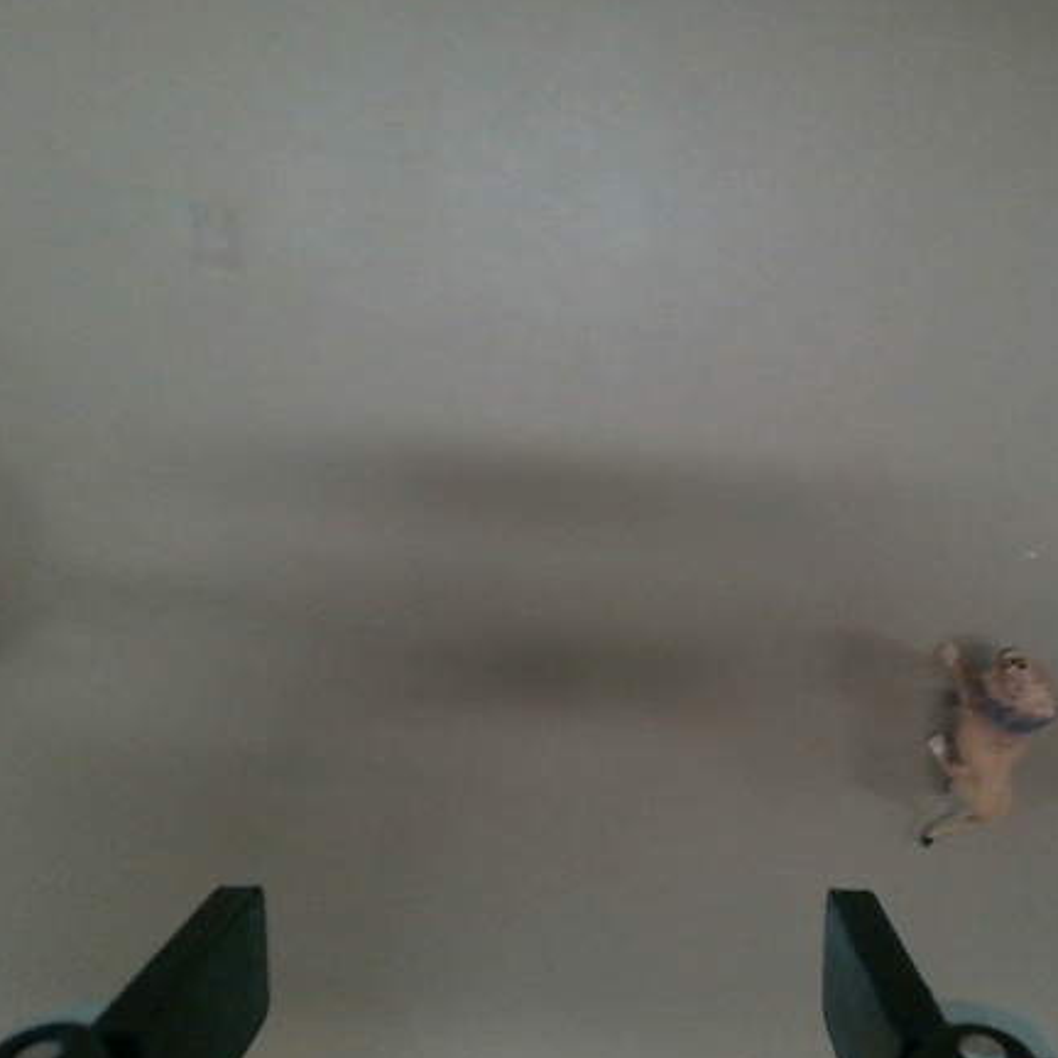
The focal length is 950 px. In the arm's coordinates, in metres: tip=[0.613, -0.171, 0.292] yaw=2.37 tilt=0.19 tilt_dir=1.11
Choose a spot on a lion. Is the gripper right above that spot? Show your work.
Lion: pixel (993, 738)
Where the gripper would land: (548, 517)
Gap right in the image ≈ 0.204 m
Gap up in the image ≈ -0.100 m
Image right, in the arm's axes = (cos(yaw), sin(yaw)) = (cos(2.37), sin(2.37)) = (-0.717, 0.697)
Image up, in the arm's axes = (-sin(yaw), cos(yaw)) = (-0.697, -0.717)
Move = gap right × image right + gap up × image up = 0.204 × (-0.717, 0.697) + (-0.100) × (-0.697, -0.717) = (-0.077, 0.214) m
New position = tip + move = (0.613, -0.171) + (-0.077, 0.214) = (0.536, 0.043) m
Distance to move = √((-0.077)² + 0.214²) = 0.227 m
Lined up (within 0.02 m)? 0.227 ≥ 0.02, so no
